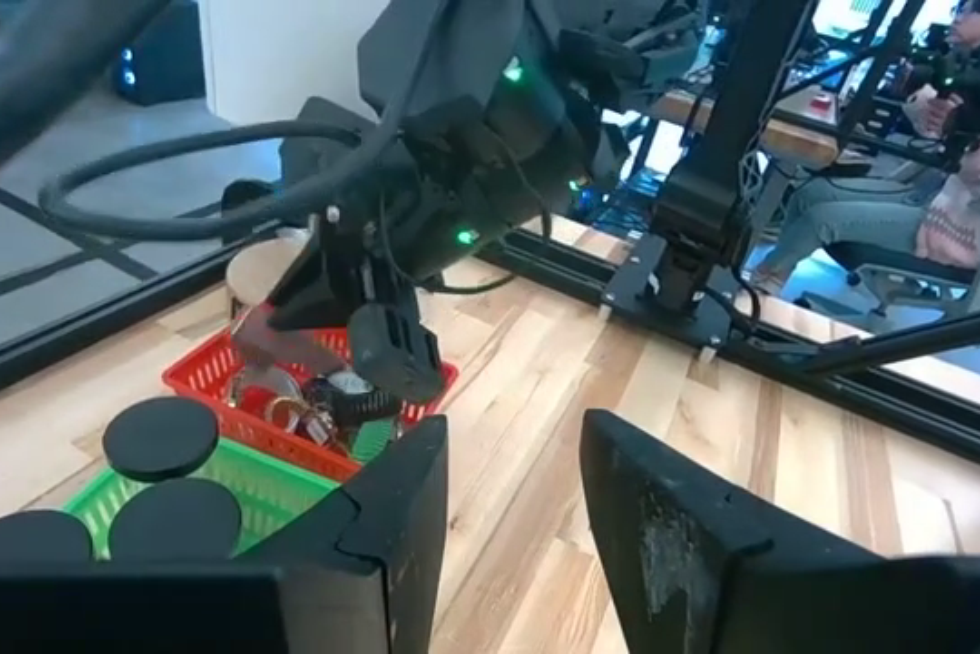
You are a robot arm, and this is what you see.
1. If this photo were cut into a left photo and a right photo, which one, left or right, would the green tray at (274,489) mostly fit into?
left
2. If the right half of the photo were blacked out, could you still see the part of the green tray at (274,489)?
yes
